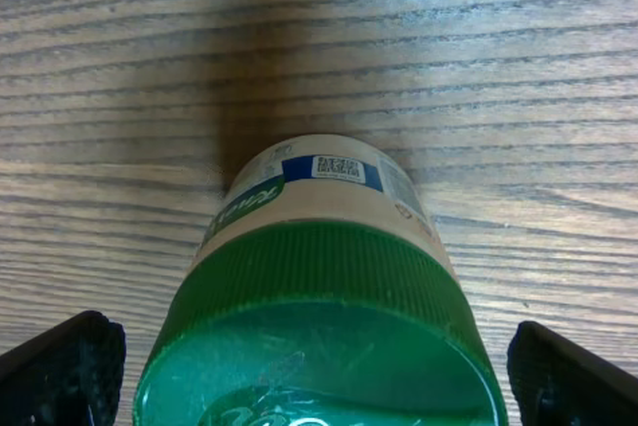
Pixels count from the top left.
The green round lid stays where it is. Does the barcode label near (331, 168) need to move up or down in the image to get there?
Down
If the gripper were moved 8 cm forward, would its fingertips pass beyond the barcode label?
Yes
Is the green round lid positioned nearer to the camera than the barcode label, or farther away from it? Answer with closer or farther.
Closer
